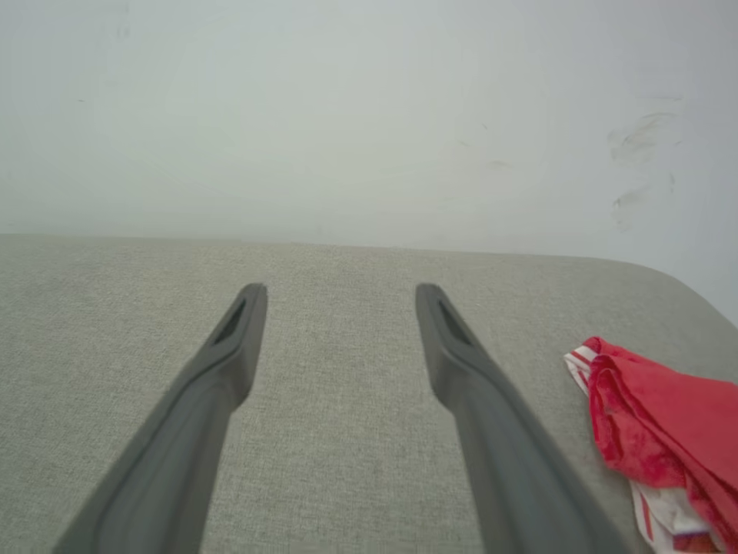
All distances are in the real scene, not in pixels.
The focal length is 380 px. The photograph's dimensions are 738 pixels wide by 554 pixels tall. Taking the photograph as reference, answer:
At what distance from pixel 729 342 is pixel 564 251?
30.0 centimetres

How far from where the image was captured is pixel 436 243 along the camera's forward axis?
646 millimetres

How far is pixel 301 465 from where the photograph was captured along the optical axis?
0.23 m

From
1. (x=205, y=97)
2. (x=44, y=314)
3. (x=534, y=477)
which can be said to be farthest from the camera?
(x=205, y=97)

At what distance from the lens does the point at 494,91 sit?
523 millimetres

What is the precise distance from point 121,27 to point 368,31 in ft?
1.17

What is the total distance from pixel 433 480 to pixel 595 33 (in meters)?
0.56

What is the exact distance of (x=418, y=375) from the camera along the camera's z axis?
0.948ft

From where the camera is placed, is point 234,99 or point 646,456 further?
point 234,99

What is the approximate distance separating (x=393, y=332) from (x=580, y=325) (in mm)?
172

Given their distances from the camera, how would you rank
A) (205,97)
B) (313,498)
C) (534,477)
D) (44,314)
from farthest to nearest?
(205,97) → (44,314) → (313,498) → (534,477)

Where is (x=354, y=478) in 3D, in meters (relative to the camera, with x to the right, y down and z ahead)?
(-0.009, 0.119, 0.222)

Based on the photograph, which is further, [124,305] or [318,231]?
[318,231]

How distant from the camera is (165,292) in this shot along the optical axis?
1.214ft

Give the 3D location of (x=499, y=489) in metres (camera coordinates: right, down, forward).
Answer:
(0.022, 0.036, 0.064)

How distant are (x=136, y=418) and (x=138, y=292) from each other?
0.17 metres

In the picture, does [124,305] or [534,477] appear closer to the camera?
[534,477]

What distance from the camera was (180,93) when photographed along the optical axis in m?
0.54

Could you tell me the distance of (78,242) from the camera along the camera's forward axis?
0.48 metres

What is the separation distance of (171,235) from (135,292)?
340 mm

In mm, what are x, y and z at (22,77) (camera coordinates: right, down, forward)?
(-558, -323, 535)

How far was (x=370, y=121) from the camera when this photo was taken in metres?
0.55

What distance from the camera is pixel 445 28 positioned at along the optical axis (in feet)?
1.60
